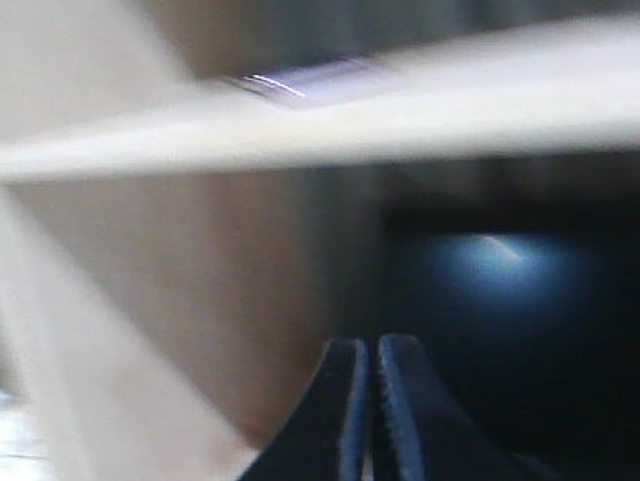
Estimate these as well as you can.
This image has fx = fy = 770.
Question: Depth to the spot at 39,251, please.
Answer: approximately 55.8 cm

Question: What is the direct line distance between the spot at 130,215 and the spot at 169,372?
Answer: approximately 12.6 cm

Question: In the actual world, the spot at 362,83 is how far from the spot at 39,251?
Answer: approximately 26.2 cm

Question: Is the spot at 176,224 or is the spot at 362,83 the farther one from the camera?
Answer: the spot at 176,224

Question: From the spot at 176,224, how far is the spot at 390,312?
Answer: approximately 20.4 cm

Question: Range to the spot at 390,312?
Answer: approximately 58.1 cm

